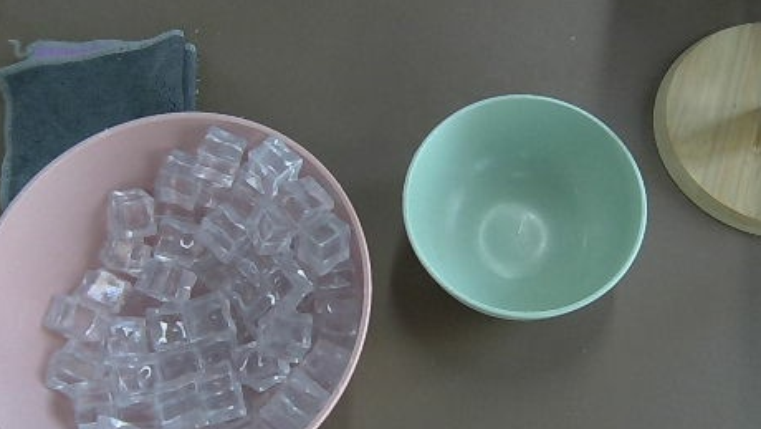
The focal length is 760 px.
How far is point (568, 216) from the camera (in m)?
0.463
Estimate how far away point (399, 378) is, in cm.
45.3
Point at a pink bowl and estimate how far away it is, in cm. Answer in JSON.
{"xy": [42, 247], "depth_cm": 41.2}
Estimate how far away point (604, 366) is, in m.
0.451
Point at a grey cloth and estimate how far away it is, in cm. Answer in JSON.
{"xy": [71, 90], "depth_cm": 51.3}
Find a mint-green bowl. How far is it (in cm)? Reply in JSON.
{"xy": [523, 191], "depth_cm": 47.1}
